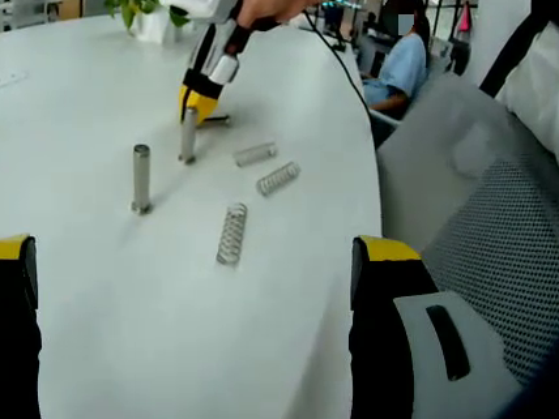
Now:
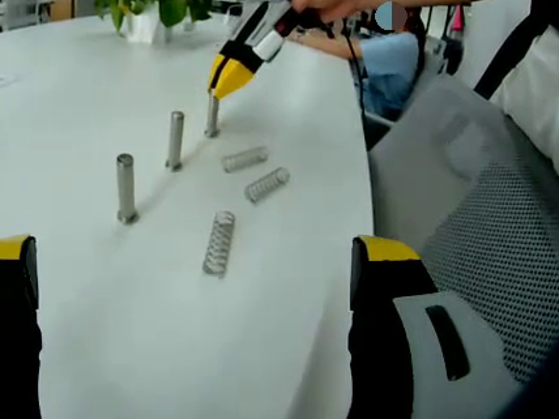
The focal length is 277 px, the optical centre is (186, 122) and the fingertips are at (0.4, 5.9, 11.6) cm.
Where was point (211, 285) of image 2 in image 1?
[224, 276]
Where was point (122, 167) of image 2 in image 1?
[138, 157]
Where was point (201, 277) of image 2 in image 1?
[214, 267]
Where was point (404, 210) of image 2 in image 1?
[410, 208]
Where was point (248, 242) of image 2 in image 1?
[260, 234]
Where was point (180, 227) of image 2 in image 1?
[193, 220]
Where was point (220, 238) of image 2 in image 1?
[232, 228]
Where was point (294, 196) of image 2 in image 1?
[303, 191]
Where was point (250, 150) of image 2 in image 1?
[260, 145]
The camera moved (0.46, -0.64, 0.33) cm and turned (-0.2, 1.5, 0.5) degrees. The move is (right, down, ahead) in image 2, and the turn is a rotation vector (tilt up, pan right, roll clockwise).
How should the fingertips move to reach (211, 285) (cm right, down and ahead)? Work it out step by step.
In image 1: (224, 276)
Lens distortion: too large to triangulate
Depth by eye ~ 15.9 cm
Right of the camera ~ 1.6 cm
Down from the camera ~ 10.7 cm
Offset = (right, down, depth) - fingertips = (1.6, 10.7, 15.9) - (0.4, 5.9, 11.6) = (1.2, 4.8, 4.3) cm
Between the fingers? no
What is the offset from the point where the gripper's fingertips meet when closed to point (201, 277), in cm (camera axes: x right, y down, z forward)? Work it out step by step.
In image 1: (214, 267)
Lens distortion: too large to triangulate
Depth by eye ~ 16.4 cm
Right of the camera ~ 1.0 cm
Down from the camera ~ 10.3 cm
Offset = (right, down, depth) - fingertips = (1.0, 10.3, 16.4) - (0.4, 5.9, 11.6) = (0.6, 4.4, 4.8) cm
Between the fingers? no
